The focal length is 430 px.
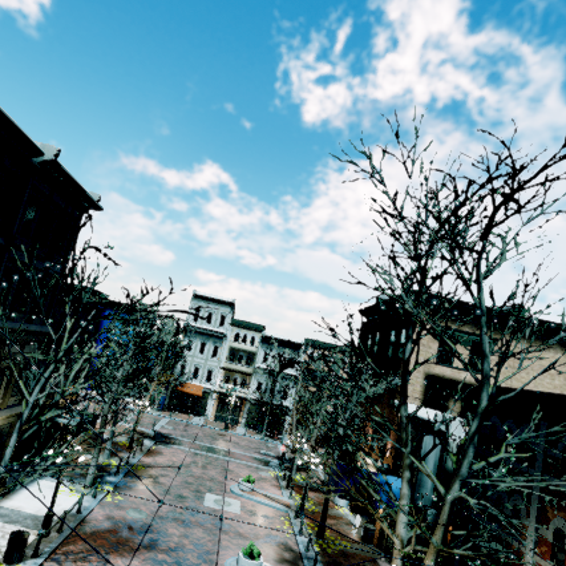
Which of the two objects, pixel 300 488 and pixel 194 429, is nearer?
pixel 300 488

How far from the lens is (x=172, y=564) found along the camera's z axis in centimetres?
1605

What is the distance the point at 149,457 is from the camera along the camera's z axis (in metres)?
28.9

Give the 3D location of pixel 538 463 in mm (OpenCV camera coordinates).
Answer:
(8510, 6136, 14872)

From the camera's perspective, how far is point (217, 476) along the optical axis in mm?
28619

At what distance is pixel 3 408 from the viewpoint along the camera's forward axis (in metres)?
17.4

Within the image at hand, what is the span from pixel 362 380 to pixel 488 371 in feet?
37.9

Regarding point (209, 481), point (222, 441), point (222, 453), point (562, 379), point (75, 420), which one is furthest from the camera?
point (222, 441)

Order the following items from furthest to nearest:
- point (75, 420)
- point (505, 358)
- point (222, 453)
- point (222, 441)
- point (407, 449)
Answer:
1. point (222, 441)
2. point (222, 453)
3. point (75, 420)
4. point (407, 449)
5. point (505, 358)

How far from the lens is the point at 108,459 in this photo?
84.7 ft

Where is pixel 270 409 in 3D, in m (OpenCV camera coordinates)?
(-1.60, 14.34, 46.92)

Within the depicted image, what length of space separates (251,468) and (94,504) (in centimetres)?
1574

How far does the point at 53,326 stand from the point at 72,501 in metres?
8.59

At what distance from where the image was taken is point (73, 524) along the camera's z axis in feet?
55.0

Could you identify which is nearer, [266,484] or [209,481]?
[209,481]

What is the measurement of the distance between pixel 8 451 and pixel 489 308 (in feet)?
78.0

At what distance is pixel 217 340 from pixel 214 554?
34.1 m

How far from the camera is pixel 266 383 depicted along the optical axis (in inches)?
1983

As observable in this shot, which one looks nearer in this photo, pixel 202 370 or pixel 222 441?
pixel 222 441

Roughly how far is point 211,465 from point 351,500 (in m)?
14.6

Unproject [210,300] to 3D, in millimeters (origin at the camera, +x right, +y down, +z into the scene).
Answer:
(-9115, 2493, 51700)

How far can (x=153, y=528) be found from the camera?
1861 centimetres

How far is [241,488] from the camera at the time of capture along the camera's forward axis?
86.5ft
